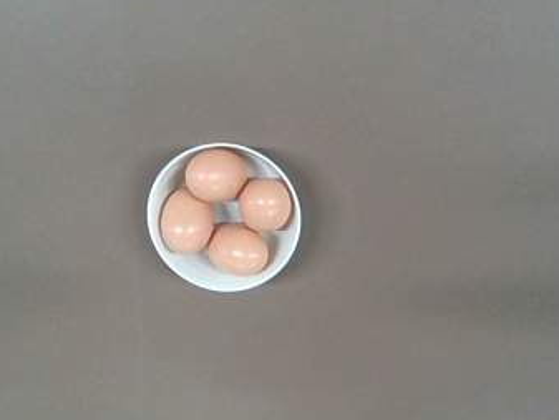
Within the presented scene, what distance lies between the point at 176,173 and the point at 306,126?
110 mm

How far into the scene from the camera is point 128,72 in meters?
0.516

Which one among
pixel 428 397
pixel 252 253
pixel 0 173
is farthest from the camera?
pixel 428 397

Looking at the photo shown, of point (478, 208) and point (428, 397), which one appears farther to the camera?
point (428, 397)

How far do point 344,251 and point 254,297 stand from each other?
89 mm

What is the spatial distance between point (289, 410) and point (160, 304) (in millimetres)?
158

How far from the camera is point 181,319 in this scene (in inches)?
22.64

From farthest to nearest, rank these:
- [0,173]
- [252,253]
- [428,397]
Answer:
1. [428,397]
2. [0,173]
3. [252,253]

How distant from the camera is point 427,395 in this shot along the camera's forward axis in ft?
1.912

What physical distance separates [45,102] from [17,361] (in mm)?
249

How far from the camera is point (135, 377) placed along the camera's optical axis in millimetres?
595

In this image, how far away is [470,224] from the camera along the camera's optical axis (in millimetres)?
536

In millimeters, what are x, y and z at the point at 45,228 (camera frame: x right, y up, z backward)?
(-205, -16, -557)

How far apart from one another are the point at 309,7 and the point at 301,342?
284mm

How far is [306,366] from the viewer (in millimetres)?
581

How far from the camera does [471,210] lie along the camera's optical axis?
0.532 m

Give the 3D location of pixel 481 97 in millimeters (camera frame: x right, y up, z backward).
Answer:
(157, 87, -507)

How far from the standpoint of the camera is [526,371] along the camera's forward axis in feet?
1.870

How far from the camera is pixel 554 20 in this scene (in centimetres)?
48.9

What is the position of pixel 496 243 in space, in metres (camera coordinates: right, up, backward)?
(0.181, -0.028, -0.539)

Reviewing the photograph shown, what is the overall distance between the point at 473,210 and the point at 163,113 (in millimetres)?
265

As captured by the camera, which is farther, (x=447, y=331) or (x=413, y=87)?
(x=447, y=331)

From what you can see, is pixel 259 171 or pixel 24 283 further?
pixel 24 283
